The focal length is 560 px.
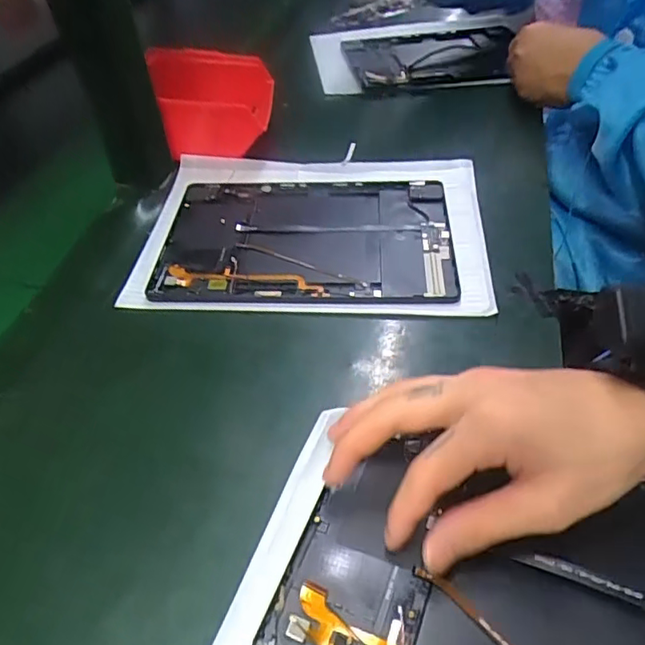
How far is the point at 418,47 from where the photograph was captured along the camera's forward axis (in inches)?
30.40

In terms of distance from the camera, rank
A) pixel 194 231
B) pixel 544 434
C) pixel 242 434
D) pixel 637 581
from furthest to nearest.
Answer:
pixel 194 231, pixel 242 434, pixel 637 581, pixel 544 434

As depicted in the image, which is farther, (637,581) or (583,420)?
(637,581)

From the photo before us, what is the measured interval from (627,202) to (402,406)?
0.430 metres

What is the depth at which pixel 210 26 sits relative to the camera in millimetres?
1239

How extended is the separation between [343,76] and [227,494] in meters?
0.540

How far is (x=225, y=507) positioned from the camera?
31.6 centimetres

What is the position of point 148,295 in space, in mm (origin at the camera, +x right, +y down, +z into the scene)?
(-132, -20, 426)

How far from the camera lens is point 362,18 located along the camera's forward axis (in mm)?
853

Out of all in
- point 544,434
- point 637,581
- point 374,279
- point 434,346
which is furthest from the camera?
point 374,279

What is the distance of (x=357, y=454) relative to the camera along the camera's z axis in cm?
28.5

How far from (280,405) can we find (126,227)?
0.241 m

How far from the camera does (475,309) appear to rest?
0.403 m

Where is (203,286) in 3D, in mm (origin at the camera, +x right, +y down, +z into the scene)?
(-92, -27, 433)

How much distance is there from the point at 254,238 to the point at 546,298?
0.772ft

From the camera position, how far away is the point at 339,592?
273 mm

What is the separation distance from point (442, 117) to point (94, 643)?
2.077 ft

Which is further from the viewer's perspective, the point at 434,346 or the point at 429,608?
the point at 434,346

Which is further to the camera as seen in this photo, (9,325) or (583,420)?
(9,325)

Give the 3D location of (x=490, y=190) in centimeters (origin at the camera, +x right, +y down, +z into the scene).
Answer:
(15.6, -12.2, 52.2)

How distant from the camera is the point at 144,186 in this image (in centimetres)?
51.6

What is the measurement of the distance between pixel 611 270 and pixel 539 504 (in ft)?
1.662

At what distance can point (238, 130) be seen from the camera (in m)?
0.519
